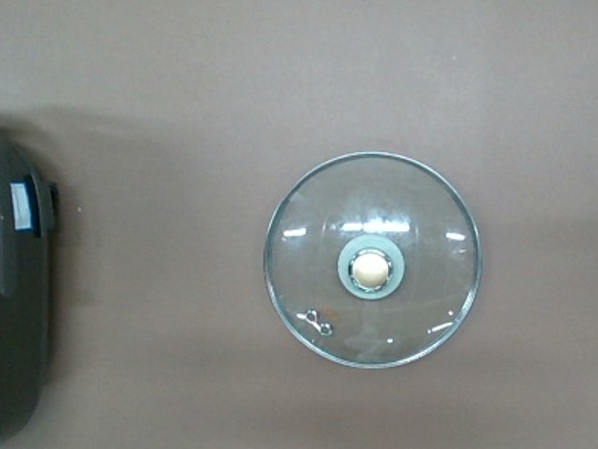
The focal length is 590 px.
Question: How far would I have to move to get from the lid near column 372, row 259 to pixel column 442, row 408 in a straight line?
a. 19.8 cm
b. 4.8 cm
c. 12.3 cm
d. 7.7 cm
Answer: a

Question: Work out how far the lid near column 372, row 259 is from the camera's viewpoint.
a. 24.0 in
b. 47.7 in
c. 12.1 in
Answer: a

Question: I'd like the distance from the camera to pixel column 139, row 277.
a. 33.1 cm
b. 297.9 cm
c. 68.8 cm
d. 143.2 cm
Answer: c

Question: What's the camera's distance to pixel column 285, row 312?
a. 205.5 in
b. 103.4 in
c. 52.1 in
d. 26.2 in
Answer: d

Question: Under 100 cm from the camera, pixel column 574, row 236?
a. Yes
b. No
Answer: a

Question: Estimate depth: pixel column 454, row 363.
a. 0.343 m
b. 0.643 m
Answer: b

